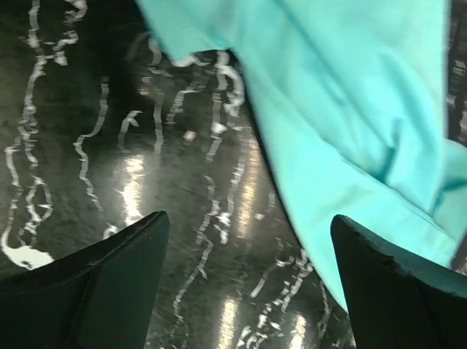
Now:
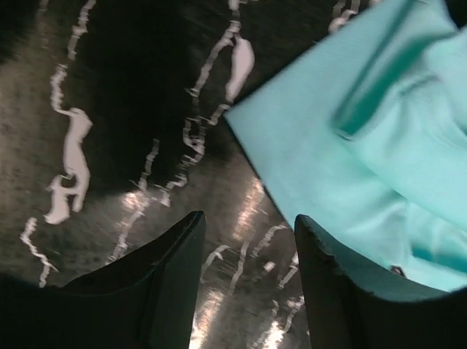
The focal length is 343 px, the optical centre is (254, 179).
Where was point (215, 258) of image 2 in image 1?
[130, 125]
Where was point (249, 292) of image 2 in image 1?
[176, 165]
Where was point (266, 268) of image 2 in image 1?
[187, 137]
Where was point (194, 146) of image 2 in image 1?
[75, 1]
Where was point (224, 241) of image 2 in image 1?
[134, 106]
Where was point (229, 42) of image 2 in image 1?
out of view
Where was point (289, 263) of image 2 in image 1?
[210, 133]
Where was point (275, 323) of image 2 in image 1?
[215, 202]
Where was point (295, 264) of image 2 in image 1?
[217, 134]
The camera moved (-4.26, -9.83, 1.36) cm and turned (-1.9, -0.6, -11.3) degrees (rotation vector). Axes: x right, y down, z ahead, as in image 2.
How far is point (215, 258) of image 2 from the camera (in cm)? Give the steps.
In image 1: (130, 125)
Lens distortion: small
Without the rotation = (130, 125) rotated by (1.9, 0.6, 11.3) degrees = (147, 91)
Disparity in y = 91 - 258 = -167 px
Pixels from centre = 91 - 179 = -88 px
Depth = (focal length × move down - pixels from centre × move ahead) / disparity = (343 × (-9.83) - (-88) × 1.36) / (-167) = (-3371.69 - (-119.68)) / (-167) = -3252.01 / (-167) = 19.5 cm
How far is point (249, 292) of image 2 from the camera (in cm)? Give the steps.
In image 1: (176, 165)
Lens distortion: small
Without the rotation = (176, 165) rotated by (1.9, 0.6, 11.3) degrees = (185, 139)
Disparity in y = 139 - 292 = -153 px
Pixels from centre = 139 - 179 = -40 px
Depth = (focal length × move down - pixels from centre × move ahead) / disparity = (343 × (-9.83) - (-40) × 1.36) / (-153) = (-3371.69 - (-54.4)) / (-153) = -3317.29 / (-153) = 21.7 cm
